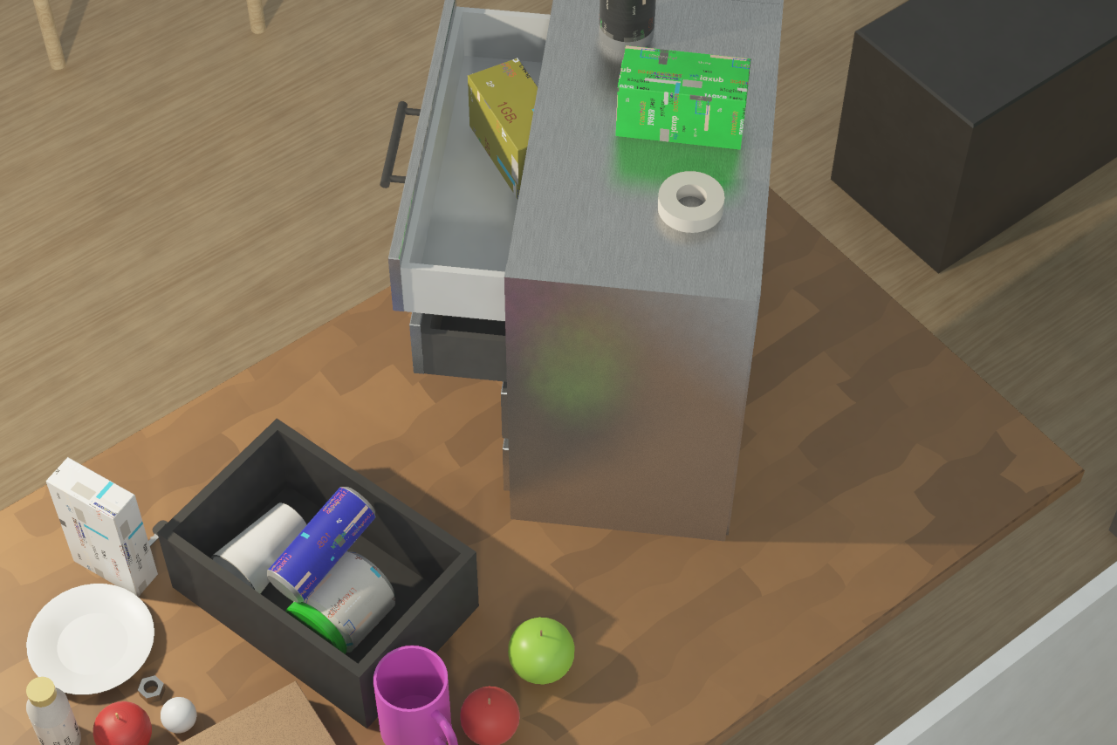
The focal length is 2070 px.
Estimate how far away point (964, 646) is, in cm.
314.9
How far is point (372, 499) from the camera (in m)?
2.372
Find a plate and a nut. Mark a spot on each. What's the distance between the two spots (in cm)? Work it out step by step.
Plate: pixel (90, 639), depth ≈ 237.8 cm
Nut: pixel (148, 684), depth ≈ 234.1 cm
Difference in the image plane ≈ 8.8 cm
Depth difference = 237.8 − 234.1 = 3.7 cm
Straight-line distance = √(difference in the image plane² + depth difference²) = √(8.8² + 3.7²) = 9.5 cm
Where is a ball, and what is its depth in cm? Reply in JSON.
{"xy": [178, 714], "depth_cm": 228.3}
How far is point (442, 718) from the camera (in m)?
2.216
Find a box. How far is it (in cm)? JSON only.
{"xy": [102, 526], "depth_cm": 231.2}
